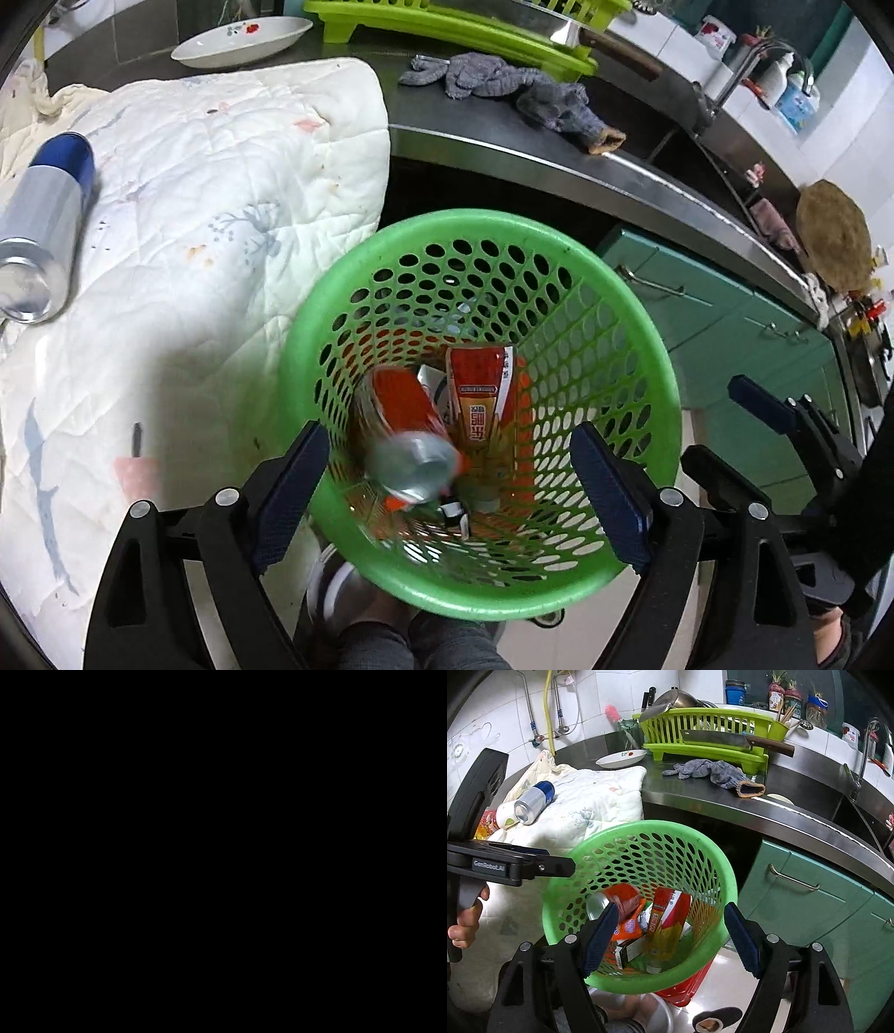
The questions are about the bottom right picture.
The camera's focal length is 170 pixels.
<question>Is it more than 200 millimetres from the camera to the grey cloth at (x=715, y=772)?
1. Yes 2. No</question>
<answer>1.</answer>
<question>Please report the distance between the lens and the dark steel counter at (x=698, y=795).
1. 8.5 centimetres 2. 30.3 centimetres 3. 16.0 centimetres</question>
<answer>2.</answer>
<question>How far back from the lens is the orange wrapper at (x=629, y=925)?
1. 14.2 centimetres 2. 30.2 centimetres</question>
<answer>2.</answer>
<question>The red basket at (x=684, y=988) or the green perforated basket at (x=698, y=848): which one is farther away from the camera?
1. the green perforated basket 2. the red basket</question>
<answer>2.</answer>
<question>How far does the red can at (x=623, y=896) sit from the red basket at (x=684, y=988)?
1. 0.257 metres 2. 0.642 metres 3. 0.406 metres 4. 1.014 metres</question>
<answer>1.</answer>
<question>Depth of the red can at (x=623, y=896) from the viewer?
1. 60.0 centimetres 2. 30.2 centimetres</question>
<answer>2.</answer>
